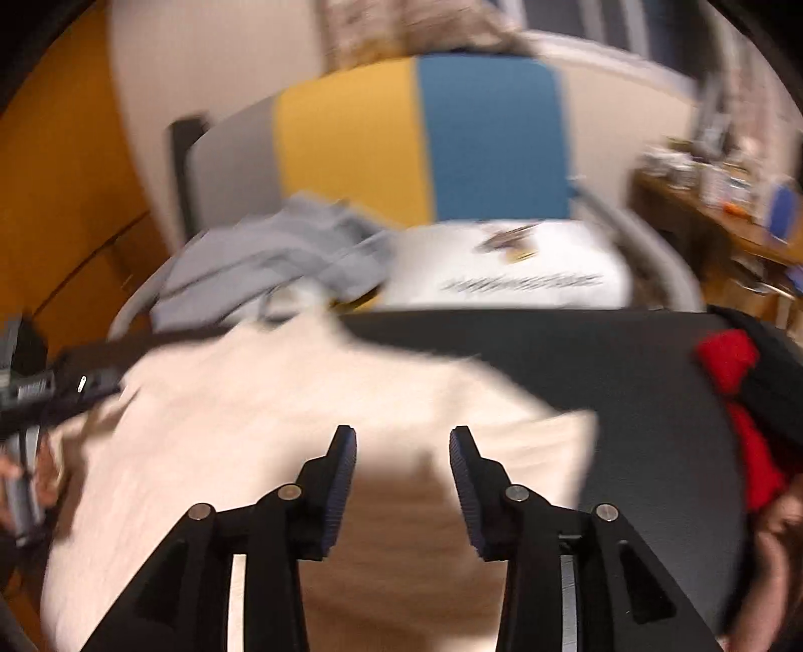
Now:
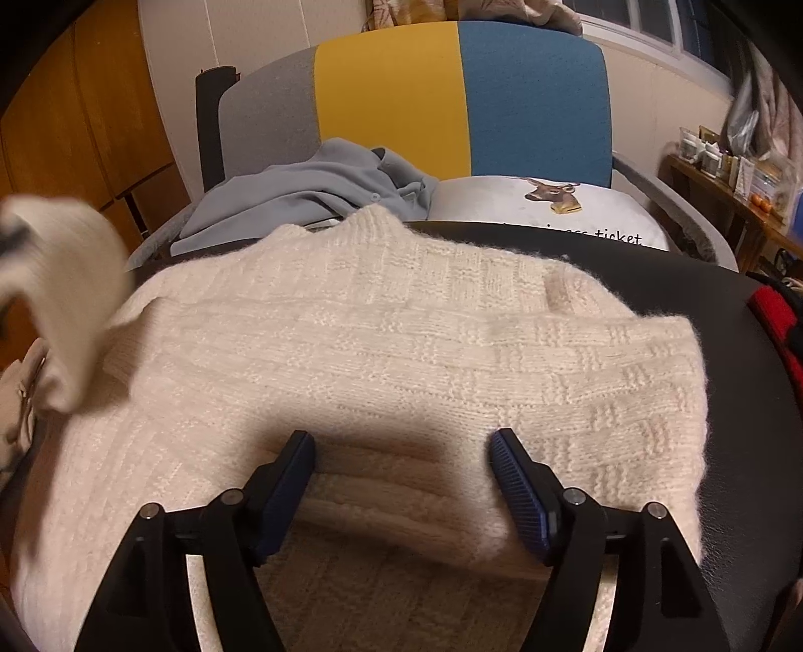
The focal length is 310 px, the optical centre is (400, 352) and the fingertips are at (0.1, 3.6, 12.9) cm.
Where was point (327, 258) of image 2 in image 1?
[280, 360]
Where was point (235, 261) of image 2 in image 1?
[208, 353]
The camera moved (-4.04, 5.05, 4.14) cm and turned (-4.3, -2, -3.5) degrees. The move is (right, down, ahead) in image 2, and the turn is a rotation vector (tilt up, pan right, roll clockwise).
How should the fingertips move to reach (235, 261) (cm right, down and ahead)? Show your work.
Same point in image 1: (208, 353)
Lens distortion: too large to triangulate
Depth by eye ≈ 23.2 cm
Right of the camera ≈ -14.3 cm
Down from the camera ≈ -7.9 cm
From the fingertips = (right, down, depth) - fingertips = (-14.3, -7.9, 23.2) - (0.1, 3.6, 12.9) = (-14.4, -11.5, 10.3) cm
Is that point where the fingertips would close? no
